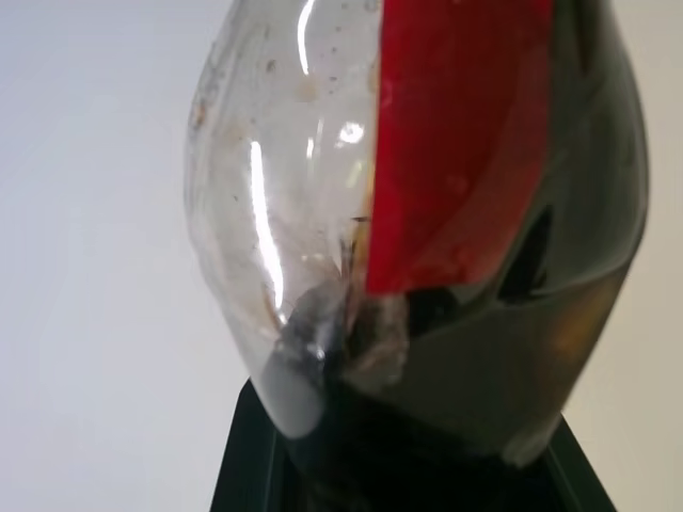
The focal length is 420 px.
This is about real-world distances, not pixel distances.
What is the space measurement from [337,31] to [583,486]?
7.04 inches

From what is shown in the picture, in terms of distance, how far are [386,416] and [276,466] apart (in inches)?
0.75

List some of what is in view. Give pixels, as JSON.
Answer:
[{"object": "bottle", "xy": [427, 212]}]

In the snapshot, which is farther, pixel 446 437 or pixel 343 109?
pixel 343 109

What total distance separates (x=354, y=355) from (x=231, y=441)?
25 mm

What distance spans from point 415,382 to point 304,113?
140 millimetres

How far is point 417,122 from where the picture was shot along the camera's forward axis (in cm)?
13.2

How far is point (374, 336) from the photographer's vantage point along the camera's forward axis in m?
0.085

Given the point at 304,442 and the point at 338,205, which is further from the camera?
the point at 338,205

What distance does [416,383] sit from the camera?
72 millimetres

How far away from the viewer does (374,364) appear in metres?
0.073

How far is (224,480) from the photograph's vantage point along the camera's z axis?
62mm

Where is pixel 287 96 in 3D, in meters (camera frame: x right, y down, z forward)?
(-0.024, -0.071, 0.184)

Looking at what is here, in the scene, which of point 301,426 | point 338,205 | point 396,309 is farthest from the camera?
point 338,205

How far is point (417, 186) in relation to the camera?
13.1 centimetres

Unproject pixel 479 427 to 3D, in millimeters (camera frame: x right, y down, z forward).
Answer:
(23, 29, 71)

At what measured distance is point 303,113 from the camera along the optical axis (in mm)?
180

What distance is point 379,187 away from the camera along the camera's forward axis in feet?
0.434
